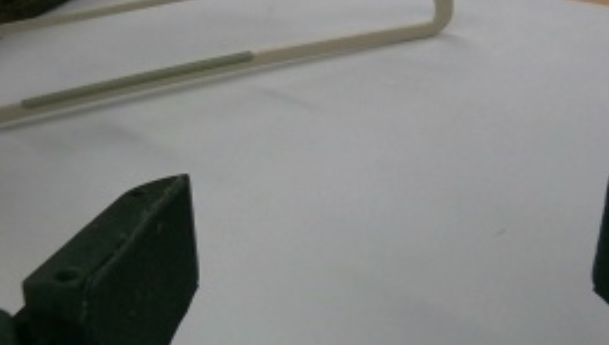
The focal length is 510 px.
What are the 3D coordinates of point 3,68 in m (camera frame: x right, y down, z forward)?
(-0.223, -0.078, 0.395)

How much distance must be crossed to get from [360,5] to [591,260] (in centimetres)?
25.8

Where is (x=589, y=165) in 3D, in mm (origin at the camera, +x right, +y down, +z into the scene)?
(140, -3, 234)

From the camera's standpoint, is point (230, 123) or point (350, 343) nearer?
point (350, 343)

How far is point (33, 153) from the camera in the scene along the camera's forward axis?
1.030 feet

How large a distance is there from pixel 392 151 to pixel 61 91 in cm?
22.6

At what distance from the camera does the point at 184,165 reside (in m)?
0.284

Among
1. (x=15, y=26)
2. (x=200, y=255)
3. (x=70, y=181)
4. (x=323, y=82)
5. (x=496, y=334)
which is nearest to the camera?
(x=496, y=334)

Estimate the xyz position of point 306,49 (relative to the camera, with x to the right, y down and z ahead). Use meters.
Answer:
(0.002, -0.082, 0.336)

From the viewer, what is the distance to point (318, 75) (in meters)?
0.324

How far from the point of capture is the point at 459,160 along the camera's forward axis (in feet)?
0.827

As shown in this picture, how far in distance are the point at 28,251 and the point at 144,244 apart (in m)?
0.212

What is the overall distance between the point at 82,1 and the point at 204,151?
0.264 meters

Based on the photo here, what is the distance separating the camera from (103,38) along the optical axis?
1.337 ft

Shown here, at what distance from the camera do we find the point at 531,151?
247mm

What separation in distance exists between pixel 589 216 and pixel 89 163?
264 millimetres

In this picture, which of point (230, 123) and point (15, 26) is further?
point (15, 26)

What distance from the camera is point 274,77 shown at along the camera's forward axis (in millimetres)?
331

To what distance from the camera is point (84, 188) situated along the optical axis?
284 mm

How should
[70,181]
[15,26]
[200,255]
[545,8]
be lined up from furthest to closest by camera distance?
[15,26] > [545,8] > [70,181] > [200,255]

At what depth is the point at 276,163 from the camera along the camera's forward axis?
0.895 ft

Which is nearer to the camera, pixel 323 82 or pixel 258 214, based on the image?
pixel 258 214

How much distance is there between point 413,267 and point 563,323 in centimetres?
6.2
